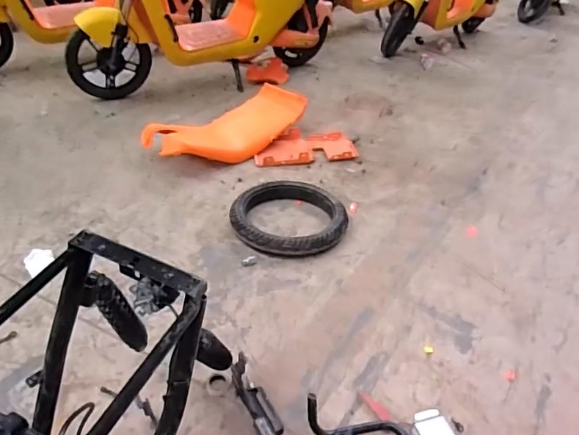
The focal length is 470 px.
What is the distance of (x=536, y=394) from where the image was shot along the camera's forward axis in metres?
1.035

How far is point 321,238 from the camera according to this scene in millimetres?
1380

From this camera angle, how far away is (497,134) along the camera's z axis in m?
2.152

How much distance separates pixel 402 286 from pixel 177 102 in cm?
153.0

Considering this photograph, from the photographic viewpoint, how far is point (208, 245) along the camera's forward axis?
1.415m

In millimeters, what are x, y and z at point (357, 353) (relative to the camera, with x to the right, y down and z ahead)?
(159, 322, 1108)

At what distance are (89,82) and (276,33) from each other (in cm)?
97.9

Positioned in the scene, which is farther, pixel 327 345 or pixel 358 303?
pixel 358 303

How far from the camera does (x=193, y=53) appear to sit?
2242 mm

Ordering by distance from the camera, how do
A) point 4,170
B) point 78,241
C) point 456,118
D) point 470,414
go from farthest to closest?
point 456,118
point 4,170
point 470,414
point 78,241

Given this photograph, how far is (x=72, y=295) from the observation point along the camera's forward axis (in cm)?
71.8

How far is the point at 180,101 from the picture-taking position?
231.8cm

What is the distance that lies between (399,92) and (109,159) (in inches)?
61.67

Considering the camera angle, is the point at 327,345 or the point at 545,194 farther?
the point at 545,194

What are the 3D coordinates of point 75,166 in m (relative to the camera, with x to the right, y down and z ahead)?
(-0.789, -0.188, 1.734)

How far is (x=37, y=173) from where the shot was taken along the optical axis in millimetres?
1682

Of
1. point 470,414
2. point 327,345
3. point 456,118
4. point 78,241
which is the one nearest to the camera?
point 78,241

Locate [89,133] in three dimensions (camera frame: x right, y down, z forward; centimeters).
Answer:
(-82.0, -34.5, 192.7)

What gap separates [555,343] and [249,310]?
0.767 meters

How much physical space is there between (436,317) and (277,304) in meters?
0.412

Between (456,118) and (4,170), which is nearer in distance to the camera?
(4,170)

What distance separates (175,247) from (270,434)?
26.64 inches

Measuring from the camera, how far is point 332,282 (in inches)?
51.43
